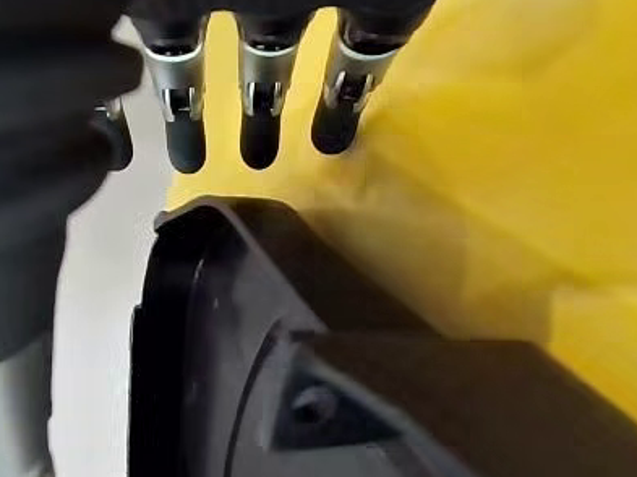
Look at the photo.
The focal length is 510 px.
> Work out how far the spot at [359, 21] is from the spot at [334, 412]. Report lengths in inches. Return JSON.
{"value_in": 3.0}
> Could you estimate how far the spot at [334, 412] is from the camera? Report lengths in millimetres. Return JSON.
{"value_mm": 86}
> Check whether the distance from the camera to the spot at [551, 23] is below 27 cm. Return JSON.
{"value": true}
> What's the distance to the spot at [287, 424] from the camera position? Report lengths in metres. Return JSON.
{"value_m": 0.087}
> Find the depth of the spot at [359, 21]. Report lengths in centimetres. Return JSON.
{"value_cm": 10.6}
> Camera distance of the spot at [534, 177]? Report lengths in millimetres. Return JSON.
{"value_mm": 129}
